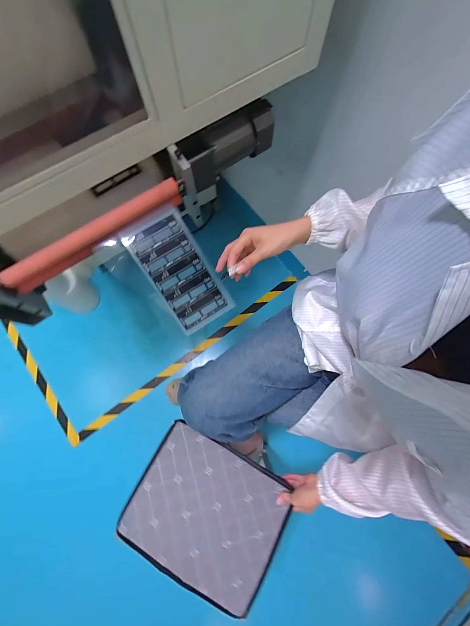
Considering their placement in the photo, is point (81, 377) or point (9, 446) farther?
point (9, 446)

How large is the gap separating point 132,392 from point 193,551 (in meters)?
0.629

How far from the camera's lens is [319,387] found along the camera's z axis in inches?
20.58

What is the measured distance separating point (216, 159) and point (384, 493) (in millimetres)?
643

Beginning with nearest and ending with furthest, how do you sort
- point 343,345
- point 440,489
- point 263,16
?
point 440,489 < point 263,16 < point 343,345

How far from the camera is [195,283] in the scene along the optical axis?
0.446m

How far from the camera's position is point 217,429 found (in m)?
0.467

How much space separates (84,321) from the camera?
1.037 metres

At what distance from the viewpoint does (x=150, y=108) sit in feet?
1.081

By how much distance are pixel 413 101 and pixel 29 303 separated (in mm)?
875

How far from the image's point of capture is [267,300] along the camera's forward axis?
3.777 feet

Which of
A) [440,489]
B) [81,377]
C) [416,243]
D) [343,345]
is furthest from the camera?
[81,377]

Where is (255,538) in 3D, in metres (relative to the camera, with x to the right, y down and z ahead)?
(0.045, 0.484, 0.549)

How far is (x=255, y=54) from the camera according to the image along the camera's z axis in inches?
15.08

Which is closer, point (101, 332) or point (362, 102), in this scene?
point (362, 102)

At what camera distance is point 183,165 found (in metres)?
0.377

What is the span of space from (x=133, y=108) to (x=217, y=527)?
0.840 metres

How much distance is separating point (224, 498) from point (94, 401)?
2.292ft

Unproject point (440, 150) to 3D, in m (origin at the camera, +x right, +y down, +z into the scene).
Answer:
(0.178, -0.141, 0.222)

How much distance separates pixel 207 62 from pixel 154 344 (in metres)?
0.887

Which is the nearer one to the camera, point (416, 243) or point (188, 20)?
point (416, 243)

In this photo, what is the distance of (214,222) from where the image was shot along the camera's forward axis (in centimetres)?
119.3

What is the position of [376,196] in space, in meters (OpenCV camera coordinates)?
(0.223, -0.185, 0.405)
